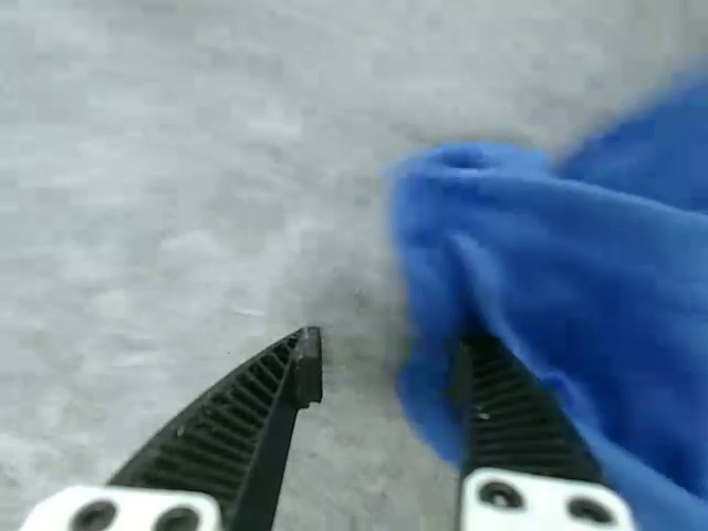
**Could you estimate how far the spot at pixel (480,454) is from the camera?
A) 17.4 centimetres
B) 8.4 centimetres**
B)

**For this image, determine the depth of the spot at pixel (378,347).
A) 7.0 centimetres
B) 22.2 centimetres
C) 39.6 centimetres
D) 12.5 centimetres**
D)

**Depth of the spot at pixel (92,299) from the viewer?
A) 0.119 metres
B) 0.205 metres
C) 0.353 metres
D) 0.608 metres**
A)

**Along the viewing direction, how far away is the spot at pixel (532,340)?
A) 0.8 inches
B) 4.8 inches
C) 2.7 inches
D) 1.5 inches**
B)

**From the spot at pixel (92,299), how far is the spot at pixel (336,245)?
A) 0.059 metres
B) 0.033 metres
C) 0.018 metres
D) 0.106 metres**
A)

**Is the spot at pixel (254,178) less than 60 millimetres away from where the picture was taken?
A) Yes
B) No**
B)

